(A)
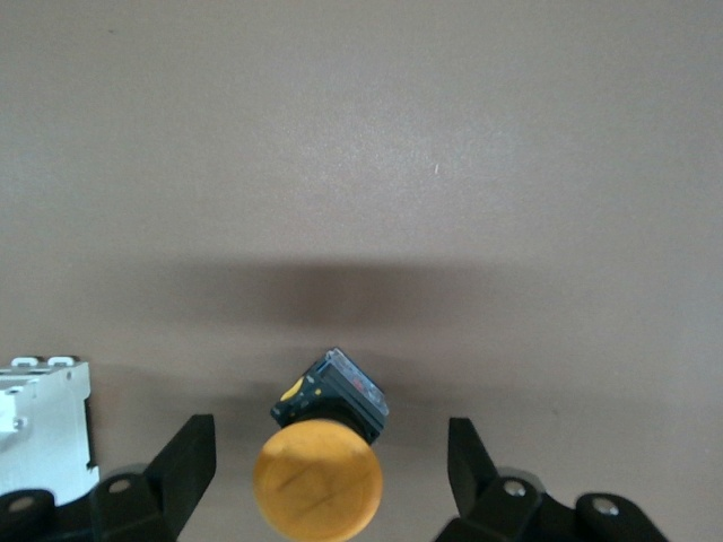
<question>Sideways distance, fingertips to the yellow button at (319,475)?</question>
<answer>Left 0.3 cm.</answer>
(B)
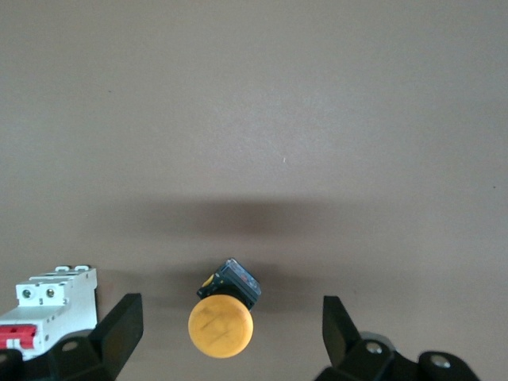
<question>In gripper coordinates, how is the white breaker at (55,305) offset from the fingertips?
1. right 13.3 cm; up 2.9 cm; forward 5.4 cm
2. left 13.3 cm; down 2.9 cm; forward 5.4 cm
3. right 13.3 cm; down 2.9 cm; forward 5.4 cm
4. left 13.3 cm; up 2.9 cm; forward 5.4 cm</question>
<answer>2</answer>
